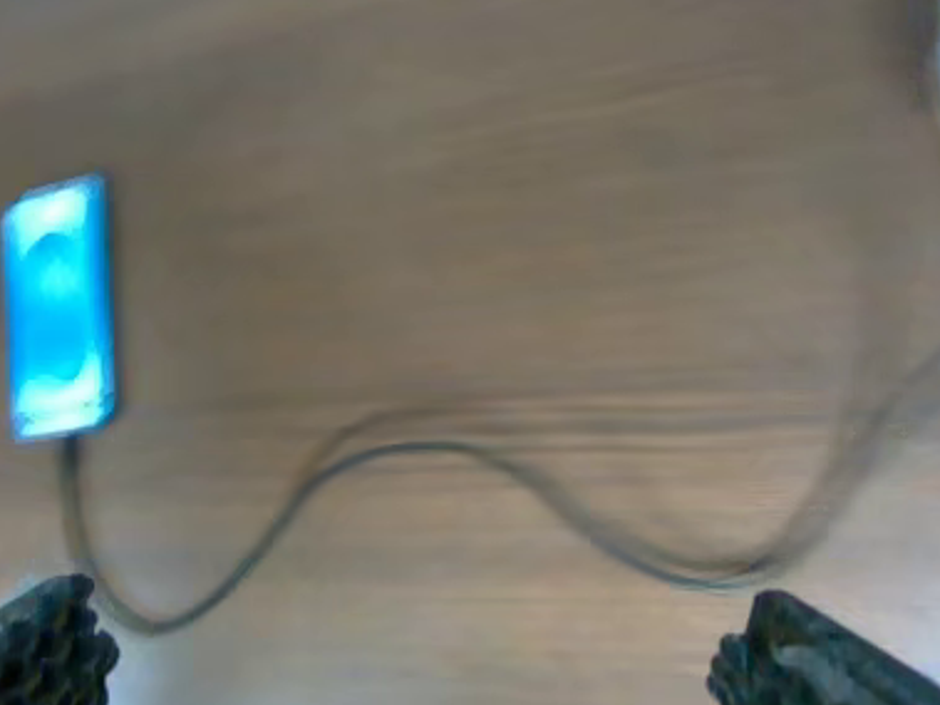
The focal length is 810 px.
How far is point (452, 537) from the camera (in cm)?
43.0
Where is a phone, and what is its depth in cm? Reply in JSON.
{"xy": [53, 222], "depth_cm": 53.1}
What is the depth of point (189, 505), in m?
0.484
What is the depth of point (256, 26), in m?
0.509
